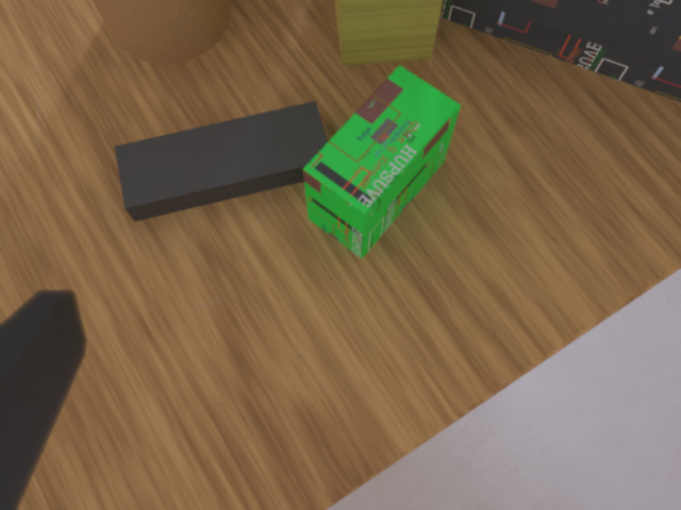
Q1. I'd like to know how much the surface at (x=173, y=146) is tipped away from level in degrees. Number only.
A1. 0

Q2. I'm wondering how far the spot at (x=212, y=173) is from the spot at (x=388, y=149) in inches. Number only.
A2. 3.5

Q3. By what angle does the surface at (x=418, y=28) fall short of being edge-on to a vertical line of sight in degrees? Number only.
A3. 0

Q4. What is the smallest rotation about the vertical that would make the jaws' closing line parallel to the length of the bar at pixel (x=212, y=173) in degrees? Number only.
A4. 15

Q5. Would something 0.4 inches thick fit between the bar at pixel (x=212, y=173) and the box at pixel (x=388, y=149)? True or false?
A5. false

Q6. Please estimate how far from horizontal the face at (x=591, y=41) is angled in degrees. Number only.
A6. 90

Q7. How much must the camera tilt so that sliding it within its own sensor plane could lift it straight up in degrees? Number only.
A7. 69

